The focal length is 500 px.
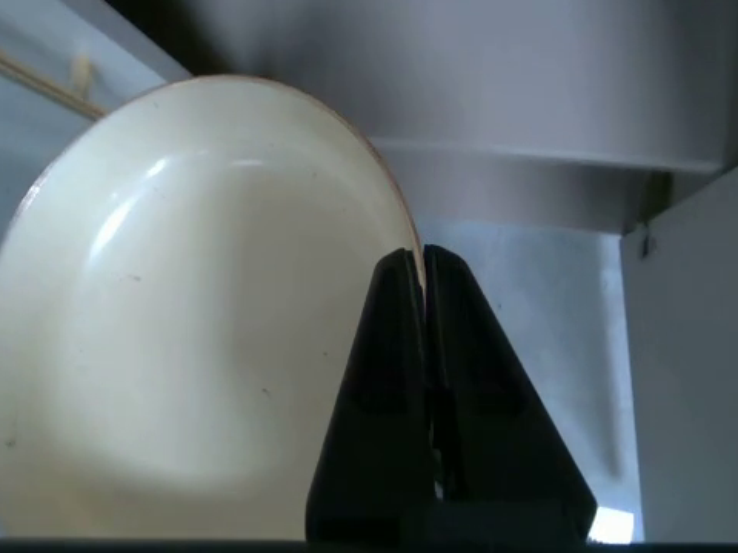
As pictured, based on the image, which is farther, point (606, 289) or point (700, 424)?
point (606, 289)

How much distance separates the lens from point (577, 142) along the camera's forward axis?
42.1cm

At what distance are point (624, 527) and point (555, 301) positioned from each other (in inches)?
13.95

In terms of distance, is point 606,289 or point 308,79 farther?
point 606,289

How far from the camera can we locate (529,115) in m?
0.433

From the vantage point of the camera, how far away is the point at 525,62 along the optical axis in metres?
0.439

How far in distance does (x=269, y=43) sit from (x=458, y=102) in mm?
197

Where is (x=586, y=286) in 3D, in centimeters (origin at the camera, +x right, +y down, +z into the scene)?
(34.2, 1.5, 77.5)

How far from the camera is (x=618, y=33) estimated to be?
421 millimetres

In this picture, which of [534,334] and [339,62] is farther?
[534,334]

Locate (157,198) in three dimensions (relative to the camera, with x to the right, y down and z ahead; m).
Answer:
(-0.078, -0.029, 0.188)

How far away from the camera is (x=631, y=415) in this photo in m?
0.749

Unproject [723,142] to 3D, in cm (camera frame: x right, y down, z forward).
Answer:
(28.6, -10.8, 39.2)

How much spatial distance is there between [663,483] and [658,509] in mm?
41

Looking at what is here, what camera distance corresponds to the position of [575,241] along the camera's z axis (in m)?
0.775

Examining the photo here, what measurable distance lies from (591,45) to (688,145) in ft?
0.389

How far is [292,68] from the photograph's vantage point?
48.9 cm

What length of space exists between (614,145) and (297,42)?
1.013 ft

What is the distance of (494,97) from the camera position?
1.452 feet

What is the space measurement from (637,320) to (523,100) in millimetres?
335

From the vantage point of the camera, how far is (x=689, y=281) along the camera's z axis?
0.450 m
